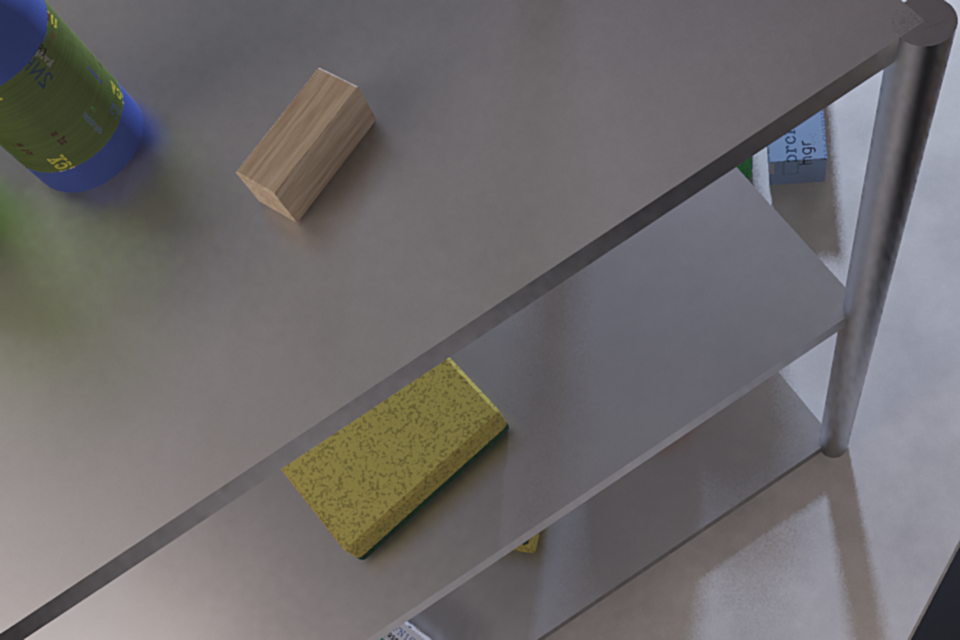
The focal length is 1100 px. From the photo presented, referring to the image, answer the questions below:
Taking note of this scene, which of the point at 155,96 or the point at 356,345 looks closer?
the point at 356,345

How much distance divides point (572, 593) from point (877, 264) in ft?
1.230

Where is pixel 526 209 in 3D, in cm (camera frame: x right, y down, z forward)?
(1.6, -3.8, 37.2)

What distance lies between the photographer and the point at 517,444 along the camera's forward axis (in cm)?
59.0

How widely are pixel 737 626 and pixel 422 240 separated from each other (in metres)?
0.500

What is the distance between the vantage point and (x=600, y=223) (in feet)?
1.193

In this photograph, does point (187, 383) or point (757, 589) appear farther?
point (757, 589)

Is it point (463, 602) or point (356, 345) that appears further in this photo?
point (463, 602)

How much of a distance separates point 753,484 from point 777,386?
0.077 meters

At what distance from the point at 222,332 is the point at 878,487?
22.05 inches

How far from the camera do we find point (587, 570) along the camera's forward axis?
0.791 meters

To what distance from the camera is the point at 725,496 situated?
2.591 feet

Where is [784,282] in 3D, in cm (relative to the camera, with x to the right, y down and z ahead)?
(16.5, -2.0, 59.2)

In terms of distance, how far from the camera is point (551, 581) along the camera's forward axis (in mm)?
794

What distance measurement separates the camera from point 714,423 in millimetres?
813

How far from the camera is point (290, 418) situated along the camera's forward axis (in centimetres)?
36.1

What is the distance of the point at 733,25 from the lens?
0.383 metres
